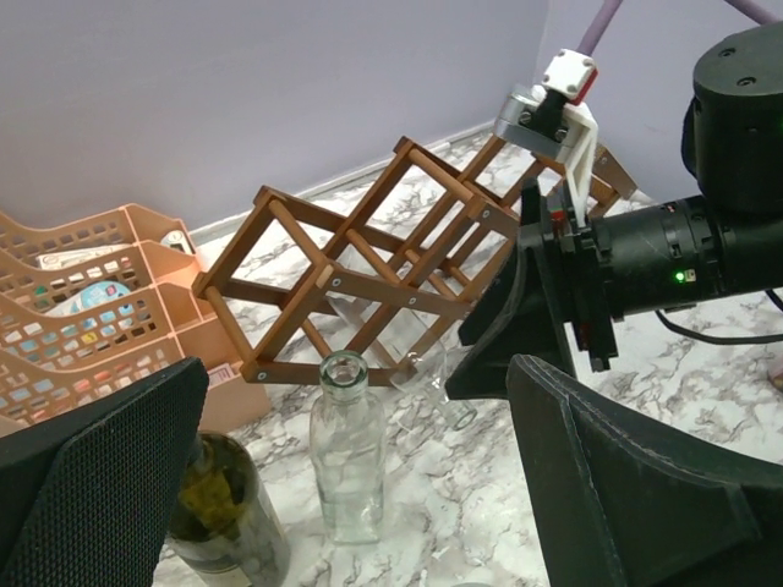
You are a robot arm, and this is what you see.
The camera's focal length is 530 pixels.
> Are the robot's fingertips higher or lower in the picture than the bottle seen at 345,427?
higher
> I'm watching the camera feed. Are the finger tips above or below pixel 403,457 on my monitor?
above
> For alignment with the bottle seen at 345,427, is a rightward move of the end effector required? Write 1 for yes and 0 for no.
0
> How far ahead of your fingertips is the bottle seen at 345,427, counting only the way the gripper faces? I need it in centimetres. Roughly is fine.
7cm
